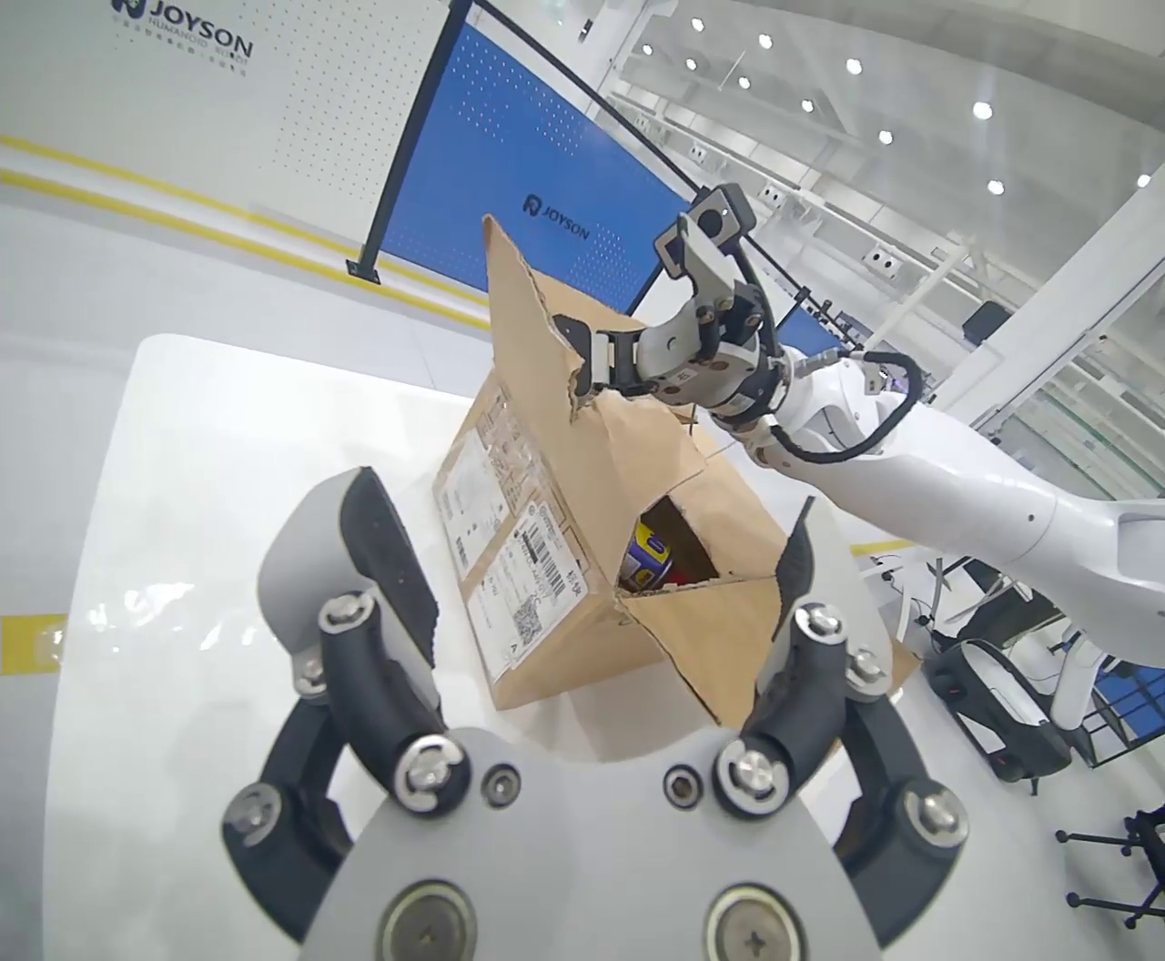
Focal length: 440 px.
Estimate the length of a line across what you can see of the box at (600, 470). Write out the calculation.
Real size ≈ 33.1 cm
Endpoints: (446, 459), (744, 481)
Apparent size = √((744 - 446)² + (481 - 459)²) = 299 px
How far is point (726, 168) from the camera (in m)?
5.797
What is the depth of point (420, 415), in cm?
52.4
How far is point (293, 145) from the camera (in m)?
1.562
